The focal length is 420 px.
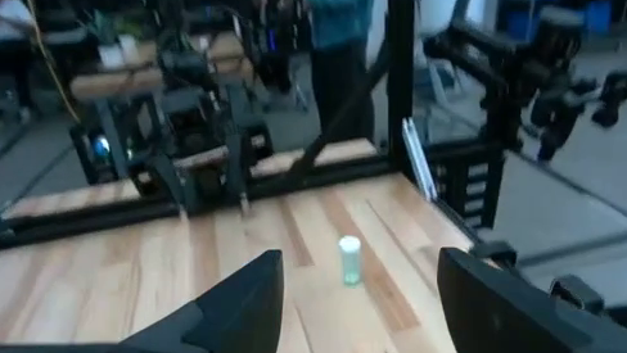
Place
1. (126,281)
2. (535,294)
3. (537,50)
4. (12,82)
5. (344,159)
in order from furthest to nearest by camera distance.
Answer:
(12,82) → (344,159) → (537,50) → (126,281) → (535,294)

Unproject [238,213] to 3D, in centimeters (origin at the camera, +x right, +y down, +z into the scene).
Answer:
(-13.3, 6.7, 74.5)

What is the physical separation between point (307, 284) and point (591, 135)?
324.9 cm

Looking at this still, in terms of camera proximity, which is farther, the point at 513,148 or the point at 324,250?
the point at 513,148

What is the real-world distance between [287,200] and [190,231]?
180 millimetres

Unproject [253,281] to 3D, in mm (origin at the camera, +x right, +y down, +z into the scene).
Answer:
(-12, 21, 84)

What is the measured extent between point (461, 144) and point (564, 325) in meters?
0.885

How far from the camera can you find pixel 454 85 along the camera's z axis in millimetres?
3171

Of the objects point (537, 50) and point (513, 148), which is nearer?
point (537, 50)

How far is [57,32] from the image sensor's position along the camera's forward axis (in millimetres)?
3561

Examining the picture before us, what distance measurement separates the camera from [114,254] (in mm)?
657

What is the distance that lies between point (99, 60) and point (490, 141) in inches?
85.40

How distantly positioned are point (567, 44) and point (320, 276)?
56.9 cm

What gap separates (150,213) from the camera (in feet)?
2.446

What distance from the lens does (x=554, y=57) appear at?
71.5cm

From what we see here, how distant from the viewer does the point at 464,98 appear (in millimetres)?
3057

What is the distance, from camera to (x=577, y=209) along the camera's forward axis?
7.338 feet

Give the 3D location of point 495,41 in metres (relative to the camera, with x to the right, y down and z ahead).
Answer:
(0.364, -0.270, 0.830)

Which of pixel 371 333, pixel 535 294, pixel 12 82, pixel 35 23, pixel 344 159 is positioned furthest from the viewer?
pixel 12 82

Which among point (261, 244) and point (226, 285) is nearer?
point (226, 285)

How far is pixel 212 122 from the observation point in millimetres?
560

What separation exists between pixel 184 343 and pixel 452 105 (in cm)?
314.2

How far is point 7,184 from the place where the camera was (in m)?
2.965
